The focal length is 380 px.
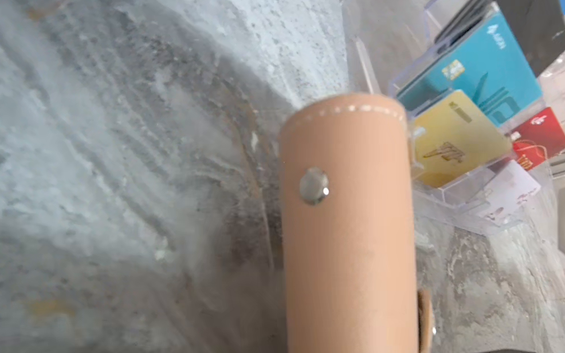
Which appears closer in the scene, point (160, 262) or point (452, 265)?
point (160, 262)

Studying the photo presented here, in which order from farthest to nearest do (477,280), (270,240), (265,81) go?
(477,280), (265,81), (270,240)

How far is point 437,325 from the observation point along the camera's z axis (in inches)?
8.20

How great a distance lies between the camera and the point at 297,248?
0.257ft

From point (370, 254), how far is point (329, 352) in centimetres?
1.9

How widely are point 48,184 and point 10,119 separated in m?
0.015

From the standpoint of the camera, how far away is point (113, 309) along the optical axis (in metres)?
0.101

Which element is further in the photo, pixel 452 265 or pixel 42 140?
pixel 452 265

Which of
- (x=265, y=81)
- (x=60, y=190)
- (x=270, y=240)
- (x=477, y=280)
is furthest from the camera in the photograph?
(x=477, y=280)

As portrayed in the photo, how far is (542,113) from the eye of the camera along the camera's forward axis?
23.0cm

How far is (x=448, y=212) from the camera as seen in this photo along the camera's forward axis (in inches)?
9.96

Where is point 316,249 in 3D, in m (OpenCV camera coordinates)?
(0.007, 0.014, 0.075)

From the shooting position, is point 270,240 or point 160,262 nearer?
point 160,262

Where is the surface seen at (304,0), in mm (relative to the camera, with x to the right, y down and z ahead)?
(13, -76, 199)

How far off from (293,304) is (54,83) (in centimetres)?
7.8

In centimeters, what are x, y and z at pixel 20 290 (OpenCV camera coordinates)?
(-5.4, 2.3, 9.1)

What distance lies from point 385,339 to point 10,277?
79 millimetres

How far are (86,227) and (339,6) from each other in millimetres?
174

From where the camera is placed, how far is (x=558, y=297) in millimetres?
479

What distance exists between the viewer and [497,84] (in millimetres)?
194

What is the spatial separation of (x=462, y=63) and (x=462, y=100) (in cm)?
1.8

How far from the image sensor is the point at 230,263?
0.415ft

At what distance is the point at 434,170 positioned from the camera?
0.223 m
